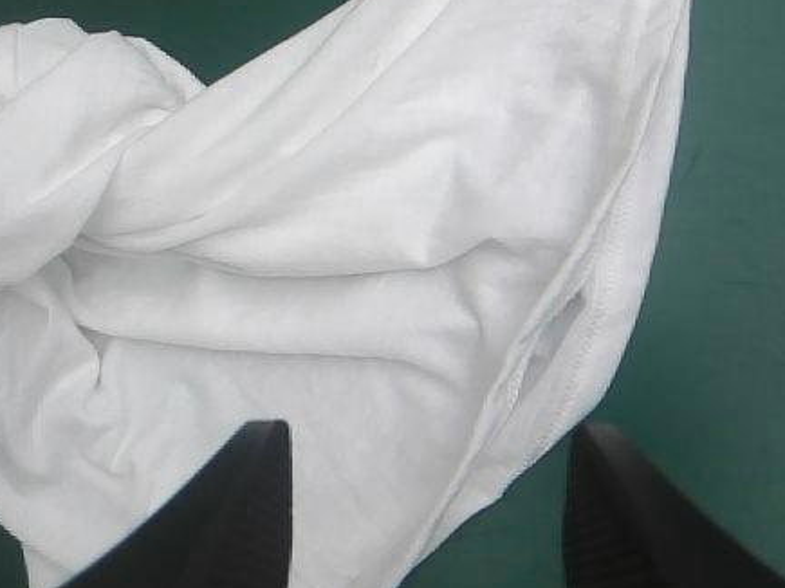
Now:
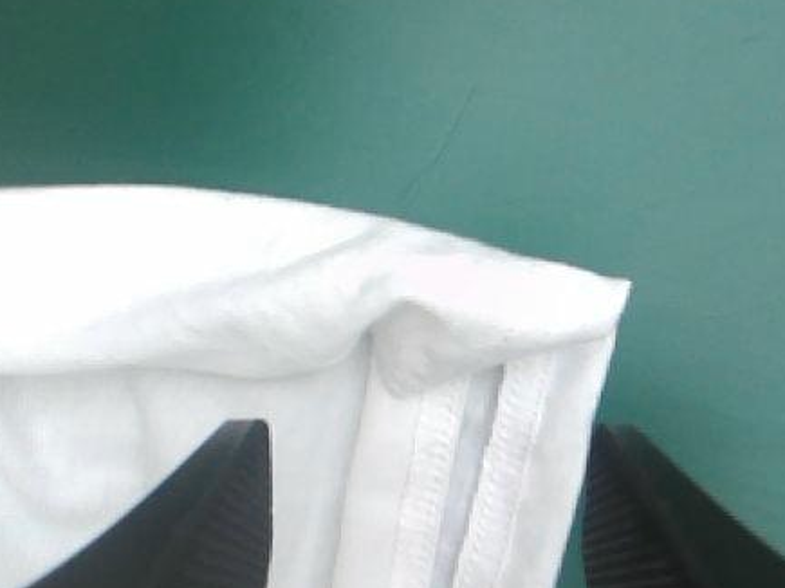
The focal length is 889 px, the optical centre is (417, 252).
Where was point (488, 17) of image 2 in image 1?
out of view
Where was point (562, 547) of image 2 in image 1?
[676, 114]
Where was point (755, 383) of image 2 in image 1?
out of view
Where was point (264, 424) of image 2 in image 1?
on the gripper
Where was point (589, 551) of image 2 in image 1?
on the gripper
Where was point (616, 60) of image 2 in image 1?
out of view
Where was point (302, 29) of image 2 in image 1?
out of view
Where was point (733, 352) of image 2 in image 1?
out of view
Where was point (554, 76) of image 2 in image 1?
out of view
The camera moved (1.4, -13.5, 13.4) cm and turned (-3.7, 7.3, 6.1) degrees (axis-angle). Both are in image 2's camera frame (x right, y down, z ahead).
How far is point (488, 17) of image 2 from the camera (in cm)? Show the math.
In image 1: out of view, so can't triangulate
Depth: about 18.6 cm
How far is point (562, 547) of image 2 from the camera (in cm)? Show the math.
In image 1: (676, 114)
Lens distortion: small
With the camera's turn undone = (676, 114) rotated by (3.7, -7.3, -6.1) degrees = (541, 39)
Disparity in y = 39 - 547 = -508 px
Pixels from centre = 39 - 252 = -213 px
Depth = (focal length * move down - pixels from centre * move ahead) / disparity = (889 * (-13.5) - (-213) * 13.4) / (-508) = (-12001.5 - (-2854.2)) / (-508) = -9147.3 / (-508) = 18.0 cm
